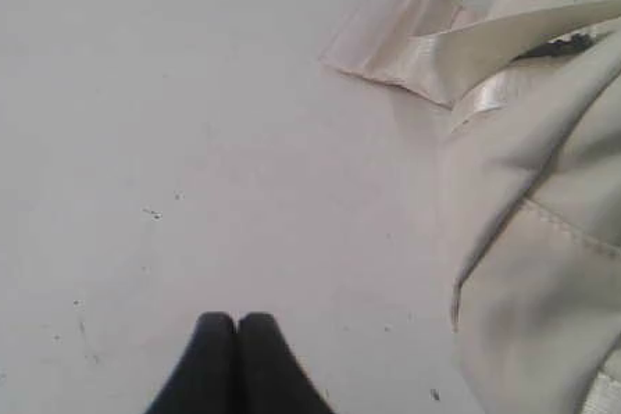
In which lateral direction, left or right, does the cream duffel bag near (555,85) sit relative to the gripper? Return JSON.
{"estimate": "right"}
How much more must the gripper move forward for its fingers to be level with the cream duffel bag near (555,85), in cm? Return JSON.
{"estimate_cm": 12.9}
